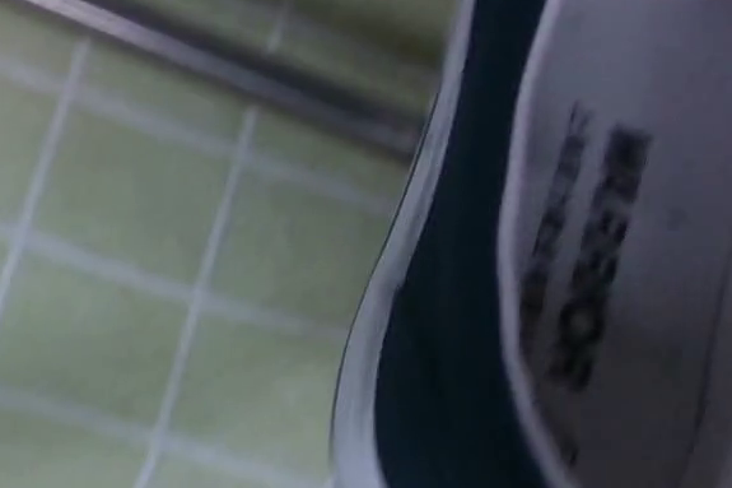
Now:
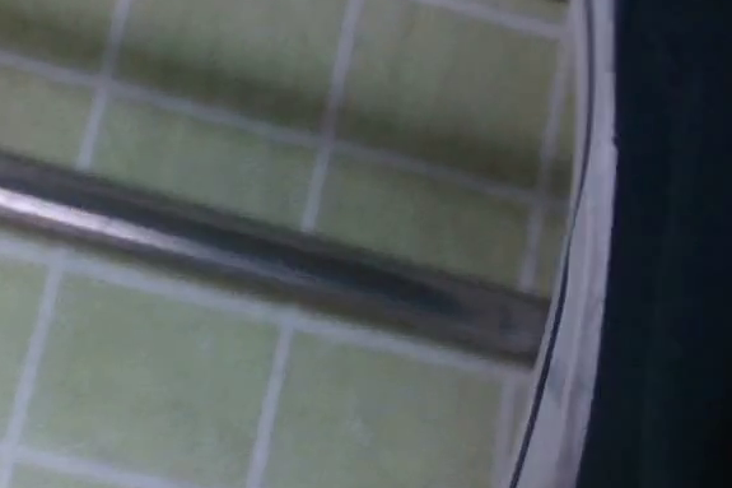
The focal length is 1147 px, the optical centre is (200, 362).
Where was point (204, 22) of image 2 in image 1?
out of view
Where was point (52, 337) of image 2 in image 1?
[56, 152]
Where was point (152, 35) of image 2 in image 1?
out of view
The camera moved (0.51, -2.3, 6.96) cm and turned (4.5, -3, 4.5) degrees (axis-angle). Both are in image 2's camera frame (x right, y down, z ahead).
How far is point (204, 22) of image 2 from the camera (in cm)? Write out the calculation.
In image 1: out of view, so can't triangulate
Depth by eye ≈ 24.6 cm
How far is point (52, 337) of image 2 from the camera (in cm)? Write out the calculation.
In image 1: (56, 152)
Lens distortion: small
Without the rotation = (56, 152) rotated by (-4.5, 3, -4.5) degrees = (106, 254)
Disparity in y = 254 - 337 = -83 px
Pixels from centre = 254 - 362 = -108 px
Depth = (focal length * move down - pixels from centre * move ahead) / disparity = (1147 * (-2.3) - (-108) * 6.96) / (-83) = (-2638.1 - (-751.68)) / (-83) = -1886.42 / (-83) = 22.7 cm
